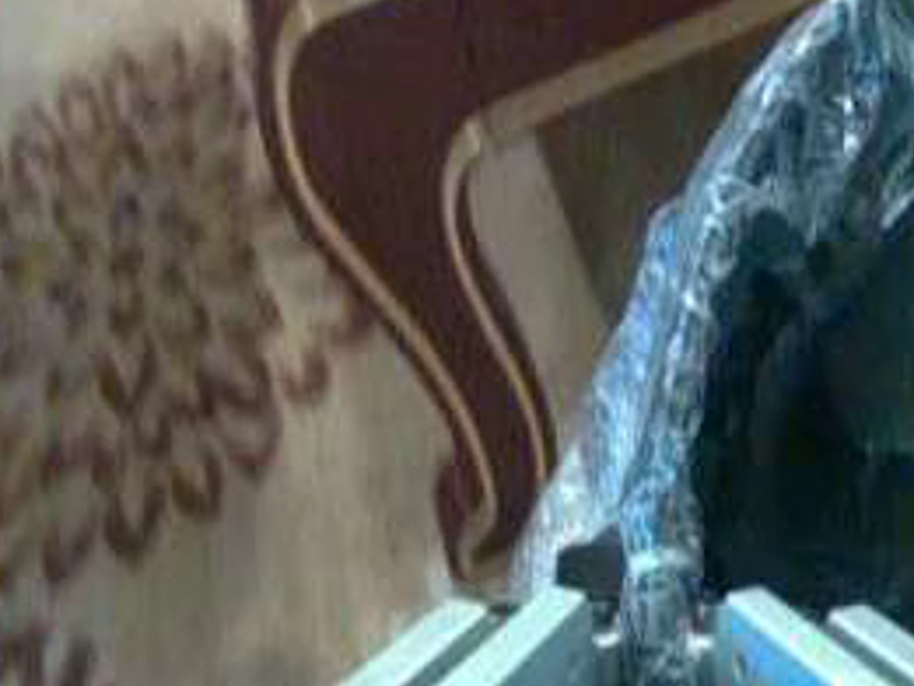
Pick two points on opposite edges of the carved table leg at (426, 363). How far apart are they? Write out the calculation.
True span ≈ 37.6 cm
Opposite edges: (347, 13), (473, 569)
Span in pixels = sqrt((473 - 347)^2 + (569 - 13)^2) = 570 px
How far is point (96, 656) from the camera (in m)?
0.905
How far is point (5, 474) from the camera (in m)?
1.031
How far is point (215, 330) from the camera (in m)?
1.096
